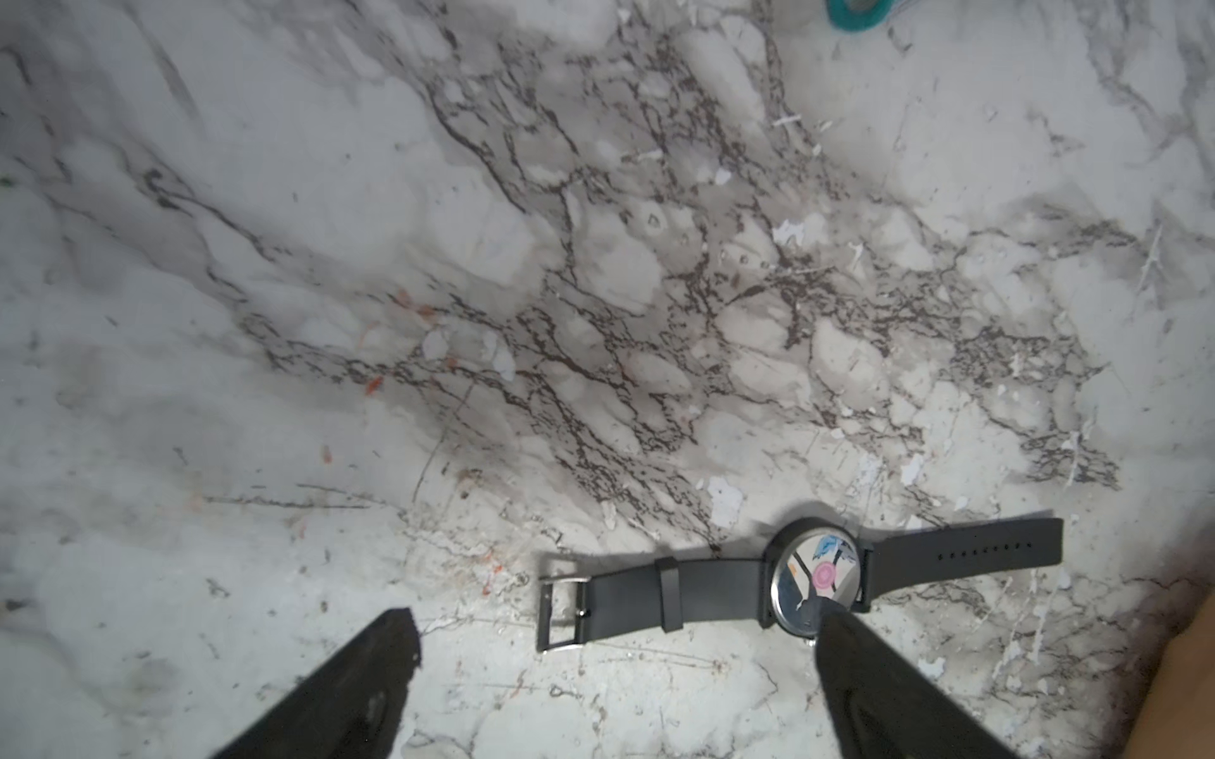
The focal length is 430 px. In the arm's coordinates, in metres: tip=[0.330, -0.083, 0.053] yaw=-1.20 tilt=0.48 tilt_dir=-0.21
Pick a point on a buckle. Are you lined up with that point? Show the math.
Buckle: at (576, 641)
Spot straight below the gripper: (574, 542)
Error right in the image ≈ -0.001 m
Error up in the image ≈ -0.030 m
Image right, in the arm's axes = (cos(yaw), sin(yaw)) = (cos(-1.20), sin(-1.20)) = (0.362, -0.932)
Image up, in the arm's axes = (-sin(yaw), cos(yaw)) = (0.932, 0.362)
Move = error right × image right + error up × image up = -0.001 × (0.362, -0.932) + (-0.030) × (0.932, 0.362) = (-0.028, -0.010) m
New position = tip + move = (0.330, -0.083) + (-0.028, -0.010) = (0.302, -0.093) m
Length of the move = √((-0.028)² + (-0.010)²) = 0.030 m
Lined up (within 0.02 m)? 0.030 ≥ 0.02, so no
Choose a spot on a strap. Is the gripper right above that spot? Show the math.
Strap: at (1014, 544)
Spot straight below the gripper: (574, 542)
Error right in the image ≈ 0.193 m
Error up in the image ≈ -0.022 m
Image right, in the arm's axes = (cos(yaw), sin(yaw)) = (cos(-1.20), sin(-1.20)) = (0.362, -0.932)
Image up, in the arm's axes = (-sin(yaw), cos(yaw)) = (0.932, 0.362)
Move = error right × image right + error up × image up = 0.193 × (0.362, -0.932) + (-0.022) × (0.932, 0.362) = (0.049, -0.188) m
New position = tip + move = (0.330, -0.083) + (0.049, -0.188) = (0.379, -0.271) m
Length of the move = √(0.049² + (-0.188)²) = 0.194 m
Lined up (within 0.02 m)? 0.194 ≥ 0.02, so no
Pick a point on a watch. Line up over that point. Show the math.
Watch: at (820, 573)
Spot straight below the gripper: (574, 542)
Error right in the image ≈ 0.088 m
Error up in the image ≈ -0.018 m
Image right, in the arm's axes = (cos(yaw), sin(yaw)) = (cos(-1.20), sin(-1.20)) = (0.362, -0.932)
Image up, in the arm's axes = (-sin(yaw), cos(yaw)) = (0.932, 0.362)
Move = error right × image right + error up × image up = 0.088 × (0.362, -0.932) + (-0.018) × (0.932, 0.362) = (0.015, -0.089) m
New position = tip + move = (0.330, -0.083) + (0.015, -0.089) = (0.345, -0.172) m
Length of the move = √(0.015² + (-0.089)²) = 0.090 m
Lined up before moving (within 0.02 m)? 0.090 ≥ 0.02, so no
